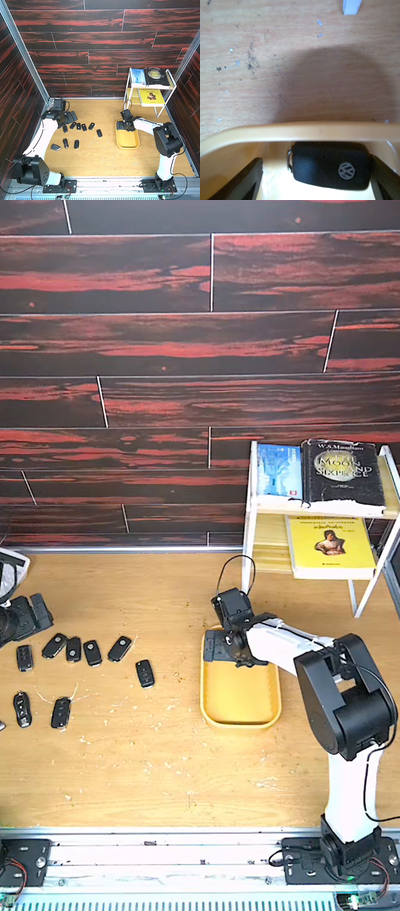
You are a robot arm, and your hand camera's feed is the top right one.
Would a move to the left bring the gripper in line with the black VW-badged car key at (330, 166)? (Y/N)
N
